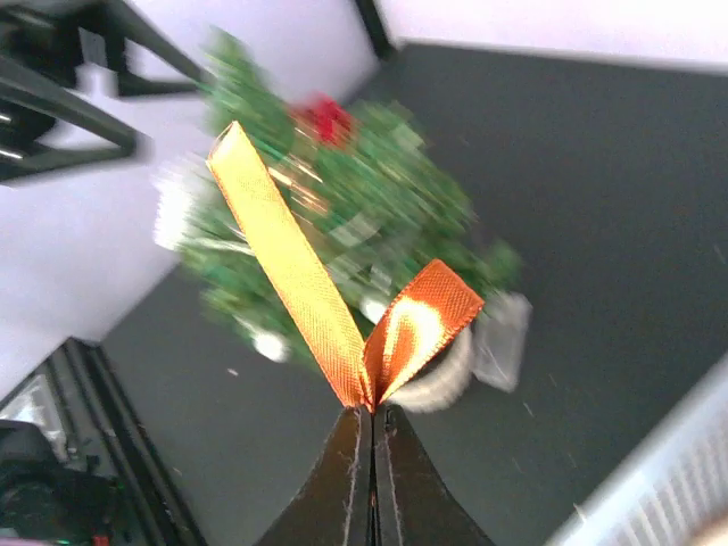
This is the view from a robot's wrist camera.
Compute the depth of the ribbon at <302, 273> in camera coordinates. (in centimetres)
10.0 centimetres from the camera.
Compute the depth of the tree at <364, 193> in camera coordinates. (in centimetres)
20.6 centimetres from the camera.
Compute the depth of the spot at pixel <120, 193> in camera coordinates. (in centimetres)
64.5 centimetres from the camera.
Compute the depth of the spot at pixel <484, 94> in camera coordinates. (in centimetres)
61.1 centimetres from the camera.
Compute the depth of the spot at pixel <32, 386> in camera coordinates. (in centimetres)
64.5 centimetres from the camera.
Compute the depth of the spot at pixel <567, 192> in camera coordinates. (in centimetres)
46.7 centimetres from the camera.
